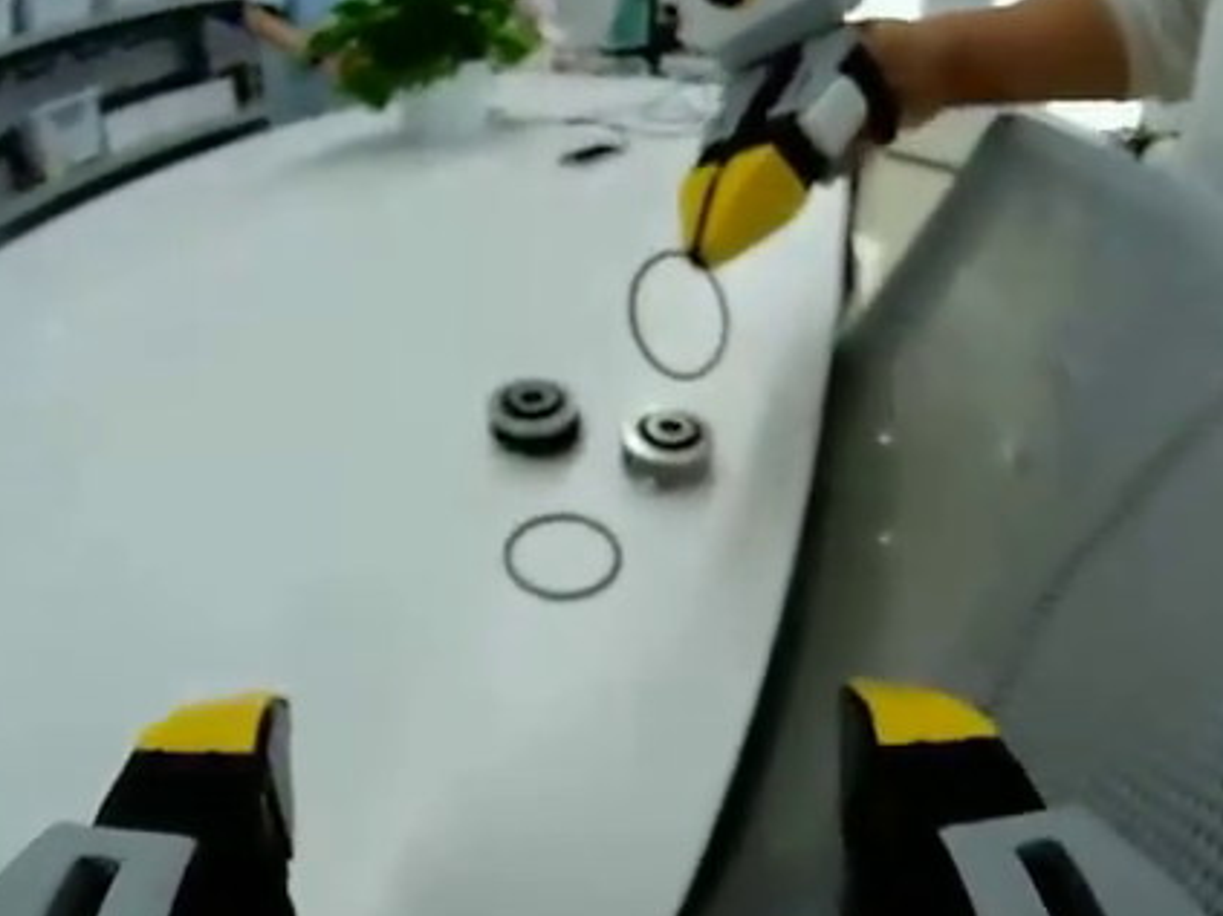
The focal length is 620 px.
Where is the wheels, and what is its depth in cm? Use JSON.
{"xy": [533, 414], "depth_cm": 27.5}
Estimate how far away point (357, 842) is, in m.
0.140
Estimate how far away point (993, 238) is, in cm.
25.8
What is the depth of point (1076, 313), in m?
0.176
